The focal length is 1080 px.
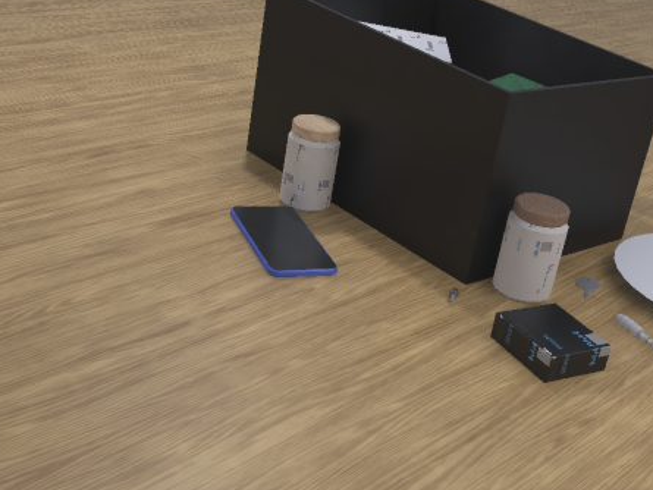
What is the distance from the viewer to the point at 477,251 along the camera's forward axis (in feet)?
3.805

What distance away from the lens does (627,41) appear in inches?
95.71

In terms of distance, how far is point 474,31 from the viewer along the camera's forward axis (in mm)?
1483

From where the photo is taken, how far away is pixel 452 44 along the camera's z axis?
151.8 centimetres

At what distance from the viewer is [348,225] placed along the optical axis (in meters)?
1.267

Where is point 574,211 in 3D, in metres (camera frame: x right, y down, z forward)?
(0.292, -0.039, 1.256)

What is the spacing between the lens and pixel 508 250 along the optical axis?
3.733 feet

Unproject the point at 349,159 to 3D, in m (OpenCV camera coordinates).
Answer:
(0.028, -0.101, 1.280)

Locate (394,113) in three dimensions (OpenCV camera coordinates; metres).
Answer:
(0.075, -0.147, 1.211)

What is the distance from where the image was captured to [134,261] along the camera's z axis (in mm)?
1106

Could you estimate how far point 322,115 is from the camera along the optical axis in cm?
130.5

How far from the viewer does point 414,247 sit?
1223mm
